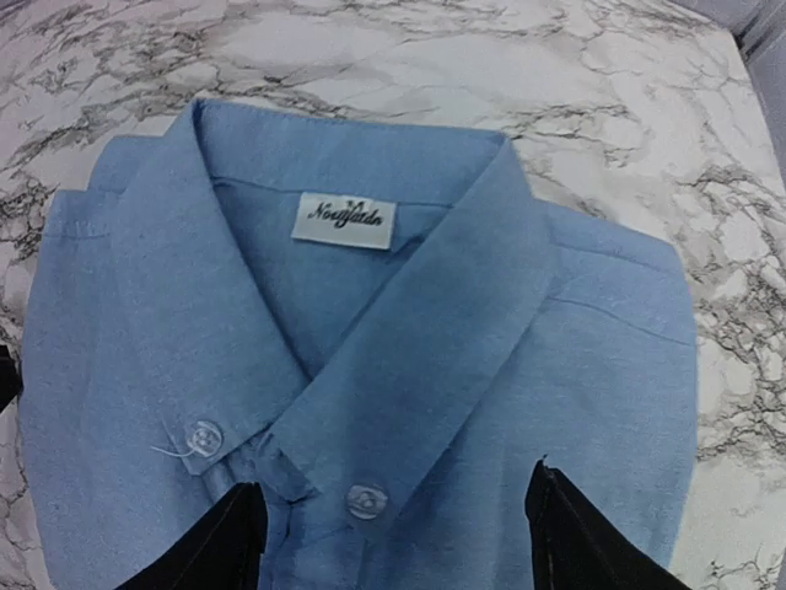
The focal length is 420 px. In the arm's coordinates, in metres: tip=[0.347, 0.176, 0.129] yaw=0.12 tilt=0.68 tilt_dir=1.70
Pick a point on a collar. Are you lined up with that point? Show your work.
Collar: at (369, 307)
Where the gripper would land, going straight down: (387, 483)
Error right in the image ≈ -0.005 m
Error up in the image ≈ 0.055 m
Image right, in the arm's axes = (cos(yaw), sin(yaw)) = (cos(0.12), sin(0.12)) = (0.993, 0.120)
Image up, in the arm's axes = (-sin(yaw), cos(yaw)) = (-0.120, 0.993)
Move = error right · image right + error up · image up = -0.005 · (0.993, 0.120) + 0.055 · (-0.120, 0.993) = (-0.012, 0.054) m
New position = tip + move = (0.347, 0.176) + (-0.012, 0.054) = (0.335, 0.230) m
Length of the move = √((-0.012)² + 0.054²) = 0.055 m
Lined up (within 0.02 m)? 0.055 ≥ 0.02, so no
